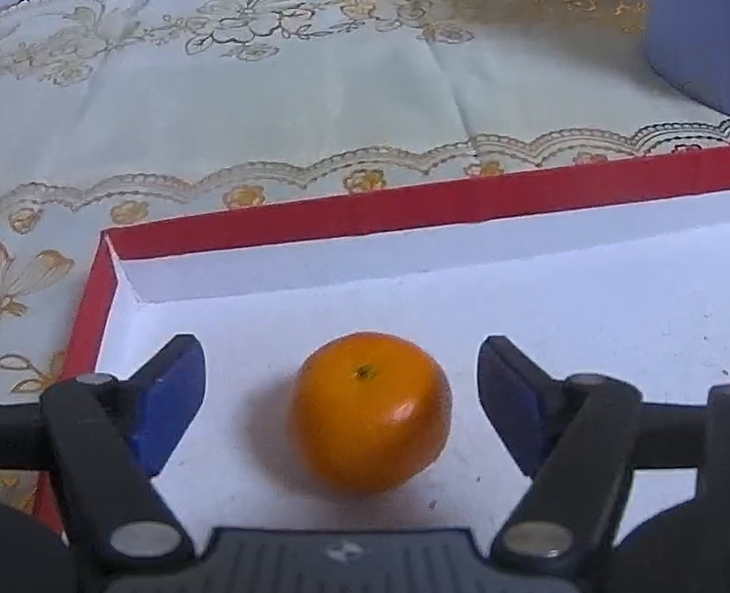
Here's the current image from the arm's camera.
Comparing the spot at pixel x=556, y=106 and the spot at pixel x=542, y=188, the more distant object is the spot at pixel x=556, y=106.
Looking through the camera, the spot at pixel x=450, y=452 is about 19 cm away.
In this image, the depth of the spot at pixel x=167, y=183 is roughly 30 cm.
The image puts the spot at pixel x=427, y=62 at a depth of 37 cm.
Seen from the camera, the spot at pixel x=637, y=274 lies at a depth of 23 cm.
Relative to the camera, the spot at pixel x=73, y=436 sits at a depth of 8 cm.
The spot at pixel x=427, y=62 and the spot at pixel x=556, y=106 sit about 8 cm from each other.
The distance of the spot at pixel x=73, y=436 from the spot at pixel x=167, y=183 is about 23 cm.
